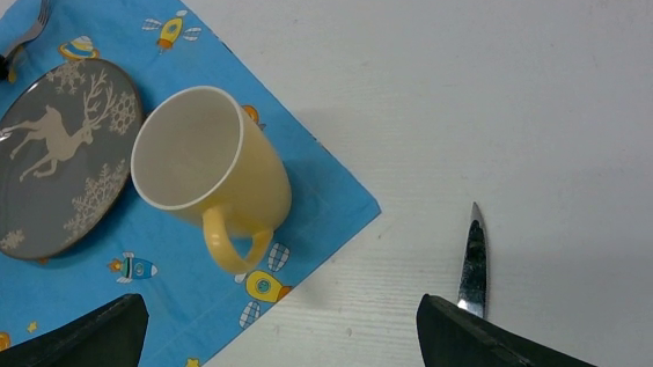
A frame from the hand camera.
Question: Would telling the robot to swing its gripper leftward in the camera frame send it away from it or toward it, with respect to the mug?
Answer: toward it

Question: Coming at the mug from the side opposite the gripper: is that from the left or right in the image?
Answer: left

